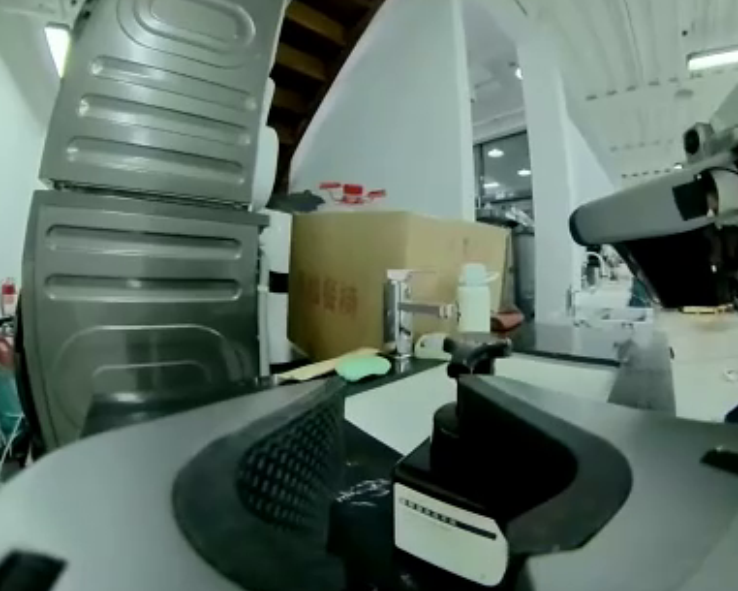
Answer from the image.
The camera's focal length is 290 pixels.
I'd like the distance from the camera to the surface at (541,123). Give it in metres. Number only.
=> 1.60
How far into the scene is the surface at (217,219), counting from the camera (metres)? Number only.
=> 0.64
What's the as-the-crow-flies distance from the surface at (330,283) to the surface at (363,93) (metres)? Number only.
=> 1.50
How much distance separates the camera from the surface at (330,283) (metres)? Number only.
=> 0.84
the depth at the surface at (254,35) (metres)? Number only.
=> 0.62
